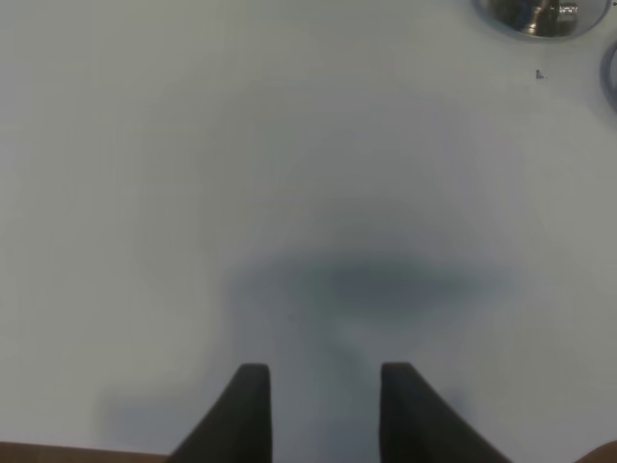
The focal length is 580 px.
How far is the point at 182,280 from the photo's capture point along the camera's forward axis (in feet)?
1.179

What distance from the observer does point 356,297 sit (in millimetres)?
348

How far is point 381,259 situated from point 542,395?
0.116 m

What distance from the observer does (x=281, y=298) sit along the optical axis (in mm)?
351

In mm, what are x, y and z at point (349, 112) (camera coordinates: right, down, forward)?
(25, -85, 407)

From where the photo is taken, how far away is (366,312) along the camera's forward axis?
1.128 feet

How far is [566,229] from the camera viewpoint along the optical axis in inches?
14.23

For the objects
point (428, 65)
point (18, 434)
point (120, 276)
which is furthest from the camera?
point (428, 65)

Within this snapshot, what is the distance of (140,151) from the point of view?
0.401 metres

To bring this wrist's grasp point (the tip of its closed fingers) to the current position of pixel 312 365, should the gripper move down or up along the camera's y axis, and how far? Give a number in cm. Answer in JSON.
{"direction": "down", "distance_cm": 4.4}

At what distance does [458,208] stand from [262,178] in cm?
12.8

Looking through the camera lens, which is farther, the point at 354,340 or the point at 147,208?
the point at 147,208

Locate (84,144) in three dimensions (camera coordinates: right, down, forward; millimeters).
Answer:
(-158, -63, 407)

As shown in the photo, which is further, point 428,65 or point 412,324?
point 428,65

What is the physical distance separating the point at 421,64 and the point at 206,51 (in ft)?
0.518

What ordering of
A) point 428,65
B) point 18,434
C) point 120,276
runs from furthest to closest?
point 428,65, point 120,276, point 18,434

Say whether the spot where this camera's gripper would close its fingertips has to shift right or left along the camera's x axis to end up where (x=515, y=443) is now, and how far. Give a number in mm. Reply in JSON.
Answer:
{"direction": "right", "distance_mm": 102}

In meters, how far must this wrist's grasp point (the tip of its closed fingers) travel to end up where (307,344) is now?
0.217

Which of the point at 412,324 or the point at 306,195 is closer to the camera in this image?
the point at 412,324

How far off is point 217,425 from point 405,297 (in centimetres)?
26.2

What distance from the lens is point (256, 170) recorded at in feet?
1.281

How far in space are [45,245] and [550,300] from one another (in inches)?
12.24

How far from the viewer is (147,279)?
36.1 centimetres

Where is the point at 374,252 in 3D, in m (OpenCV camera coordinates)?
(0.037, 0.010, 0.360)

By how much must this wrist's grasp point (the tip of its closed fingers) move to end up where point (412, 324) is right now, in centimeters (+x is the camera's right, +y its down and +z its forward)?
(5.4, 2.2, 21.6)

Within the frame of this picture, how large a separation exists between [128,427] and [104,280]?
0.298 feet

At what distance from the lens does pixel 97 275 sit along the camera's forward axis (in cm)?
36.4
